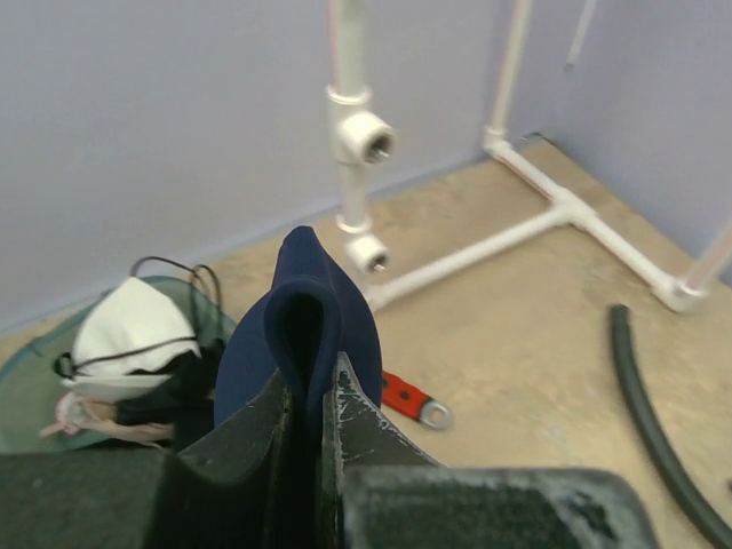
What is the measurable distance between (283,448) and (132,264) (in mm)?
670

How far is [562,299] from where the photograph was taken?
66.2 centimetres

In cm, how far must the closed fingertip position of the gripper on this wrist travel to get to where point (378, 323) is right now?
49.3

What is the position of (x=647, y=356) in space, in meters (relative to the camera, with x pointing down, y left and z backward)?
(0.100, -0.344, -0.610)

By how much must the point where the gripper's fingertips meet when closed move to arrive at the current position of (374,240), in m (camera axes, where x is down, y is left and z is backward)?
(-0.061, -0.022, -0.361)

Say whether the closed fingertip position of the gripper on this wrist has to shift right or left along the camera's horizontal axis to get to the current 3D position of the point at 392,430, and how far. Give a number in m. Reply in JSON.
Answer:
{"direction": "right", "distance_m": 0.019}

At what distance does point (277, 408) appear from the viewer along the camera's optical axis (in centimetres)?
9.9

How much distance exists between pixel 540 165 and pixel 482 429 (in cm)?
48.9

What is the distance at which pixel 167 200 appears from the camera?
0.635 meters

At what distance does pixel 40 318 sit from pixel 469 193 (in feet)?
2.143

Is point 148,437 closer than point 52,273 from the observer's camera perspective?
Yes

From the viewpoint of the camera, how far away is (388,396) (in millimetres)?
560

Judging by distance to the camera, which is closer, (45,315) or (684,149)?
(45,315)

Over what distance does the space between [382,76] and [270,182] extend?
21.2 cm

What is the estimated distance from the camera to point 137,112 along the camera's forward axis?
54.2 centimetres

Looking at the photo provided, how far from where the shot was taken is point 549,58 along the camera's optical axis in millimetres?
791

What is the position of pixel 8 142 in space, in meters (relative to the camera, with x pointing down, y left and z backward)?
(-0.139, 0.377, -0.497)

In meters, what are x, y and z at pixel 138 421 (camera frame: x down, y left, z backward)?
(0.138, 0.213, -0.449)

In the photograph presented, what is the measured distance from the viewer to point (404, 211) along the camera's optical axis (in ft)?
2.518

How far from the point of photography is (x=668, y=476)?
0.505m

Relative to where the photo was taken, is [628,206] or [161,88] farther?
[628,206]

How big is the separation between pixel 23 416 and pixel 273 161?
1.390 ft

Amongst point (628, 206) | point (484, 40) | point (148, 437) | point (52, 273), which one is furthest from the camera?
point (628, 206)

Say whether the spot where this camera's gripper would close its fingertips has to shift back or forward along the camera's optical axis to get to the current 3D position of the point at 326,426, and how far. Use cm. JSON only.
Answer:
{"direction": "back", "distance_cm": 5.5}

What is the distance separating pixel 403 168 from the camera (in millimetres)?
801

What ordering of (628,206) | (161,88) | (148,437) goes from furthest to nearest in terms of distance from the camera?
(628,206)
(161,88)
(148,437)

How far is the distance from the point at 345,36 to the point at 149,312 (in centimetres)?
37.5
